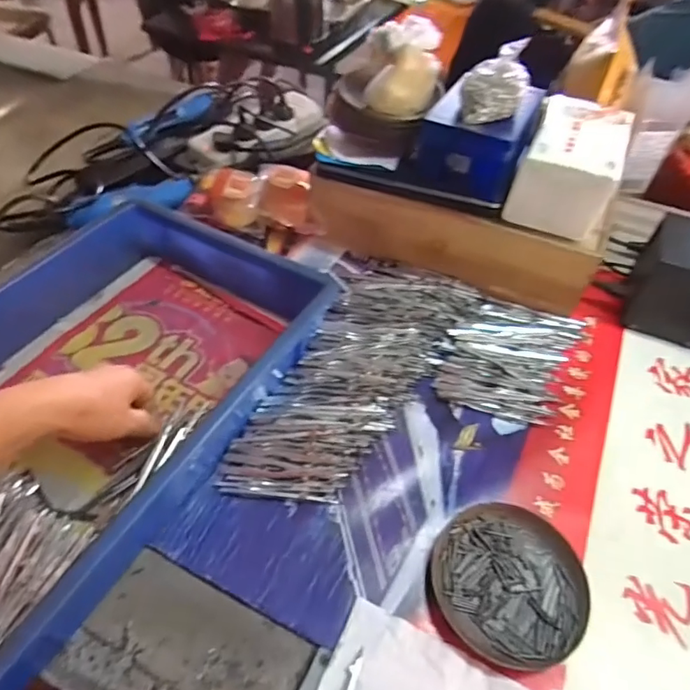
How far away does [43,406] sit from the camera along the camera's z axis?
0.337m

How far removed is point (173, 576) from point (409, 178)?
0.443 m

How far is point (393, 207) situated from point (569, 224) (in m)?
0.193

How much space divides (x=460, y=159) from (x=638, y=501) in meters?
0.360

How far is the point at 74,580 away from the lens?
32.3 cm

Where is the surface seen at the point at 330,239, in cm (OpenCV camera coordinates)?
(-1.9, -14.0, 66.7)

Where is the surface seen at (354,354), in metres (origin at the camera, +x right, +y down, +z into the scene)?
(0.010, 0.010, 0.521)

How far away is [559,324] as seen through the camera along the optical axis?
1.868 ft

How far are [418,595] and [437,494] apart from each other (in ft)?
0.284

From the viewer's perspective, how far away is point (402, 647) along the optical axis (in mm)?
361

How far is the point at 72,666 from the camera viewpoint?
1.157 ft

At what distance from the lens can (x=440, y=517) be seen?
1.412 feet

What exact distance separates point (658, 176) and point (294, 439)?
0.727m

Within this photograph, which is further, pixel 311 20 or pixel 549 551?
pixel 311 20

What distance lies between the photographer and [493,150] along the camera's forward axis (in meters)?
0.480

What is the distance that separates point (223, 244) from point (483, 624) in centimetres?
43.9

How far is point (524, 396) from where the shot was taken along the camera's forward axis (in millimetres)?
503

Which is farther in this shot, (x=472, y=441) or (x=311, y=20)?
(x=311, y=20)

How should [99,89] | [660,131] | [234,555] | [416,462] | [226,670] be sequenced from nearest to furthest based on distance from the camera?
[226,670]
[234,555]
[416,462]
[660,131]
[99,89]

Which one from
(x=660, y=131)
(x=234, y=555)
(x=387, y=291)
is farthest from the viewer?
(x=660, y=131)

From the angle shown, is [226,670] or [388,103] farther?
[388,103]

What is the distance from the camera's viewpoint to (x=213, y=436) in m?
0.455

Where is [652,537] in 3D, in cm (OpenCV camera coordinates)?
(26.1, 16.4, 42.8)
